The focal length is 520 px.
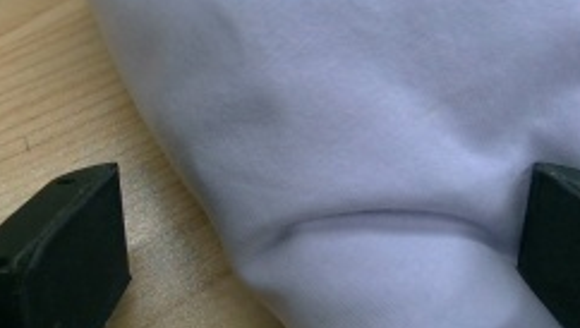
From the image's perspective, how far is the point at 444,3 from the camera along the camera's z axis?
0.269ft

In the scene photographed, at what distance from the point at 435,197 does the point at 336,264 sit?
1.9 cm

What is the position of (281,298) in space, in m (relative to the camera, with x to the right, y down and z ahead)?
(-0.001, 0.021, 0.083)

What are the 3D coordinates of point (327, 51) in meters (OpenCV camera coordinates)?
(0.006, -0.017, 0.080)

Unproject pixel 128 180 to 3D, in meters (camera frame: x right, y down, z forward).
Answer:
(-0.036, 0.004, 0.114)

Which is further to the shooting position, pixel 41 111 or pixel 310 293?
pixel 41 111

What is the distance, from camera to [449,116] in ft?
0.28

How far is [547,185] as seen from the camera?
8.7cm

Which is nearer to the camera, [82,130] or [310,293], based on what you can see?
[310,293]

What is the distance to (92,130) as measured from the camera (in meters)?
0.12

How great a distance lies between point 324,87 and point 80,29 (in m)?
0.08

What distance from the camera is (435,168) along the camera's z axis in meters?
0.08

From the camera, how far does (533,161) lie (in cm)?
9.1

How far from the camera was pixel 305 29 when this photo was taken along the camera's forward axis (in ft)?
0.26

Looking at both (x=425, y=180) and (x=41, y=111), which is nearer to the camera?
(x=425, y=180)

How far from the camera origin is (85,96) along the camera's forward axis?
0.402ft

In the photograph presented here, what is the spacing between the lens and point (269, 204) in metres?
0.08

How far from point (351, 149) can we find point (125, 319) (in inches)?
2.21

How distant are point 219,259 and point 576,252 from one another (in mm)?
66

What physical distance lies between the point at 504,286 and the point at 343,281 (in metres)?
0.03
